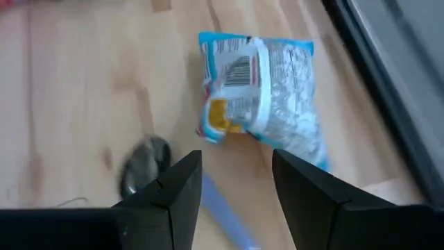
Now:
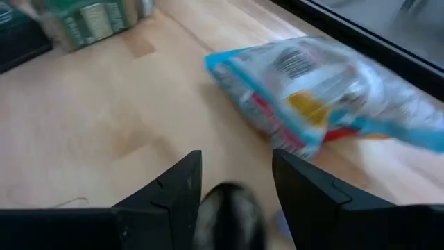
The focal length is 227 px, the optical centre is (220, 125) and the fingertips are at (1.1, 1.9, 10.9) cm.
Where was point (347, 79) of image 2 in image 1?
[249, 105]
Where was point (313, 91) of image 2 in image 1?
[229, 102]
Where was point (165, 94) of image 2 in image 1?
[162, 55]
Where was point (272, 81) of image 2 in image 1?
[219, 80]
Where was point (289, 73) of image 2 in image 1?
[227, 81]
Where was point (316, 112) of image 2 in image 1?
[220, 120]
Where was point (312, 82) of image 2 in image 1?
[233, 95]
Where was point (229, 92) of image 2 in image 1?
[203, 70]
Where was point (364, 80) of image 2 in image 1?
[257, 110]
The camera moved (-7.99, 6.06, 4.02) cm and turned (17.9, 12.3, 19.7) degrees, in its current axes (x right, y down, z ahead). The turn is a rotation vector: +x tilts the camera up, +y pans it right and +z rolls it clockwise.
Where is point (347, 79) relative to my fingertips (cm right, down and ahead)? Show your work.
Same point in image 1: (249, 105)
Lens distortion: small
With the camera's turn undone = (249, 105) rotated by (-17.9, -12.3, -19.7) degrees = (205, 175)
Shift in x = 205 − 347 = -142 px
Pixels from centre = 205 − 220 = -15 px
Depth = (focal length × move right − pixels from centre × move ahead) / shift = (227 × (-7.99) − (-15) × 4.02) / (-142) = (-1813.73 − (-60.3)) / (-142) = -1753.43 / (-142) = 12.3 cm
Right of the camera = (x − centre x) × depth / focal length = (347 − 220) × 12.3 / 227 = 6.9 cm
Down from the camera = (y − centre y) × depth / focal length = (79 − 125) × 12.3 / 227 = -2.5 cm
Offset = (right, down, depth) − fingertips = (6.9, -2.5, 12.3) − (1.1, 1.9, 10.9) = (5.8, -4.4, 1.4) cm
Between the fingers? no
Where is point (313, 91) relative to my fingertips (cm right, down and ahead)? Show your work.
Same point in image 1: (229, 102)
Lens distortion: small
With the camera's turn undone = (229, 102) rotated by (-17.9, -12.3, -19.7) degrees = (184, 180)
Shift in x = 184 − 313 = -129 px
Pixels from centre = 184 − 220 = -36 px
Depth = (focal length × move right − pixels from centre × move ahead) / shift = (227 × (-7.99) − (-36) × 4.02) / (-129) = (-1813.73 − (-144.72)) / (-129) = -1669.01 / (-129) = 12.9 cm
Right of the camera = (x − centre x) × depth / focal length = (313 − 220) × 12.9 / 227 = 5.3 cm
Down from the camera = (y − centre y) × depth / focal length = (91 − 125) × 12.9 / 227 = -1.9 cm
Offset = (right, down, depth) − fingertips = (5.3, -1.9, 12.9) − (1.1, 1.9, 10.9) = (4.2, -3.8, 2.0) cm
Between the fingers? no
